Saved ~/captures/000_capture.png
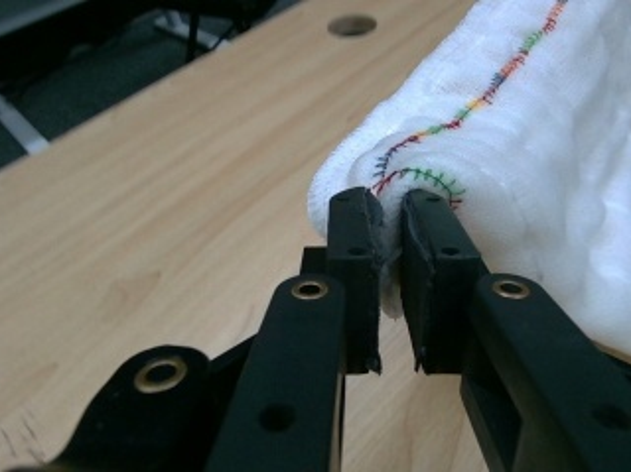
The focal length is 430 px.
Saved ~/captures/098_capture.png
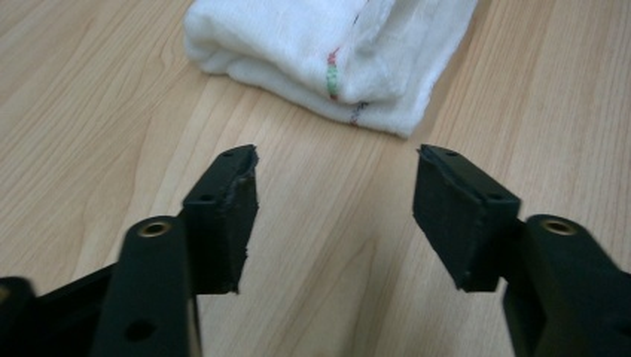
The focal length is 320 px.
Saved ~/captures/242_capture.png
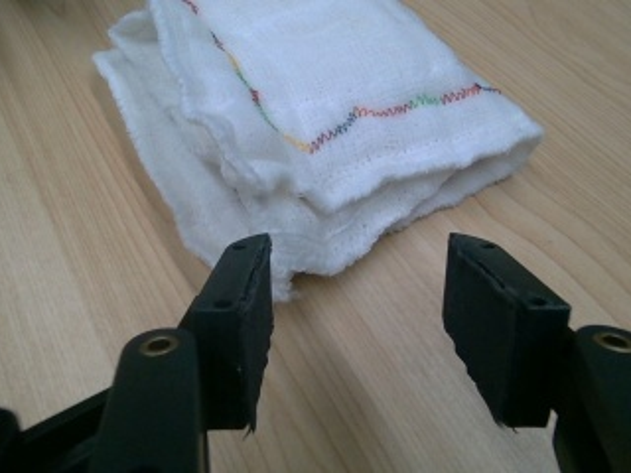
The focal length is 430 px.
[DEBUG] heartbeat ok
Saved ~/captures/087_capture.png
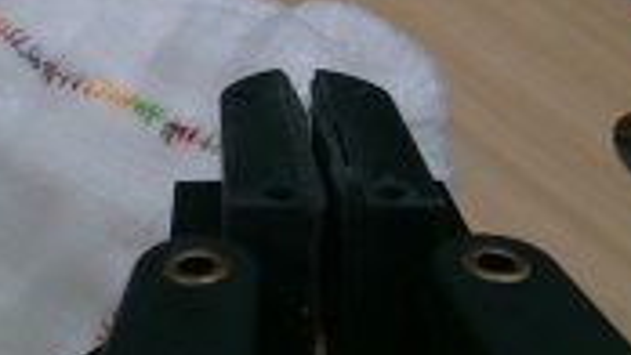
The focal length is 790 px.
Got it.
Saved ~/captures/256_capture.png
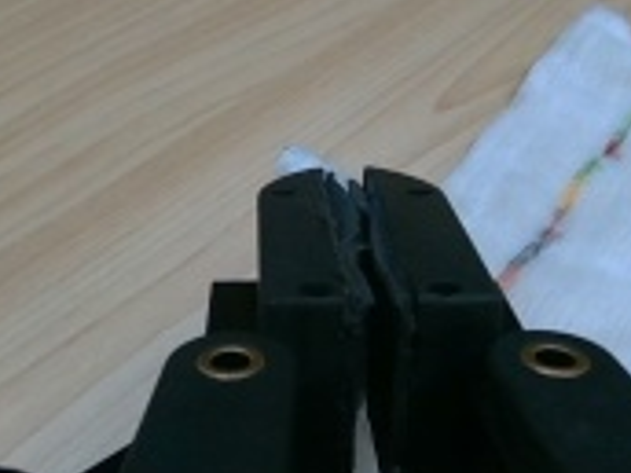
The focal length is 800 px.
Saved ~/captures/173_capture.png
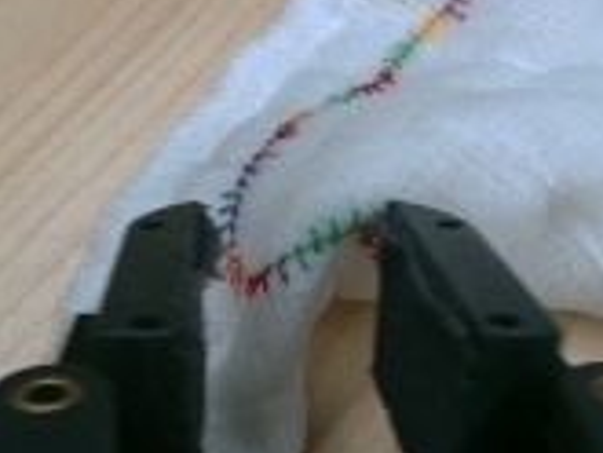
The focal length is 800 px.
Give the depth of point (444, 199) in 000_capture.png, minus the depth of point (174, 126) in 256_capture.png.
-13.1 cm.

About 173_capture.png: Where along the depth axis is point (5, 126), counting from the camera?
~14.5 cm.

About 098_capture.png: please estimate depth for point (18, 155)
~17.6 cm.

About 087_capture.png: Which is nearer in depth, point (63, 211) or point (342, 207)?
Point (342, 207).

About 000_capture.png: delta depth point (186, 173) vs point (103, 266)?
~4.4 cm.

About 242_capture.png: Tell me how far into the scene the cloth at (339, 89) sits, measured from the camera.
~16.0 cm.

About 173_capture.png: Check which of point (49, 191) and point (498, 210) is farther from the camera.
Point (49, 191).

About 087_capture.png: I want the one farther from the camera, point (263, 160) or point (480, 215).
Point (480, 215).

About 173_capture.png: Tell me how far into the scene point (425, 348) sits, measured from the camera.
~8.4 cm.

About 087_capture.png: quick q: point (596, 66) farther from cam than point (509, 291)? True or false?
True.

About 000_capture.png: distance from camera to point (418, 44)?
~38.4 cm.

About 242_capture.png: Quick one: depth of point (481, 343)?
~8.0 cm.

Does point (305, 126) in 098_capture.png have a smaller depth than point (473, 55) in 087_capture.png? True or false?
True.

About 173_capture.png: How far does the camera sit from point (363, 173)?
~10.8 cm.

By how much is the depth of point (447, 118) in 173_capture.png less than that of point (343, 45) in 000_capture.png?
28.5 cm.

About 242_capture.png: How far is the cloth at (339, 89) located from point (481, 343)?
~11.2 cm.

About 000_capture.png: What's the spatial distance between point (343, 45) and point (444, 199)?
~35.1 cm.

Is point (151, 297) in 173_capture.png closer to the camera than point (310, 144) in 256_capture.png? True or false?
True.

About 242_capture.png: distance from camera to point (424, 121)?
~16.0 cm.

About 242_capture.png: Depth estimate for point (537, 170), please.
~18.4 cm.

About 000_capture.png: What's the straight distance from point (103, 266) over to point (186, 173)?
~8.4 cm.

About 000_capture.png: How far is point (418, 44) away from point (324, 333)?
~38.4 cm.

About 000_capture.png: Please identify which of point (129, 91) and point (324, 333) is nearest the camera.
Point (324, 333).

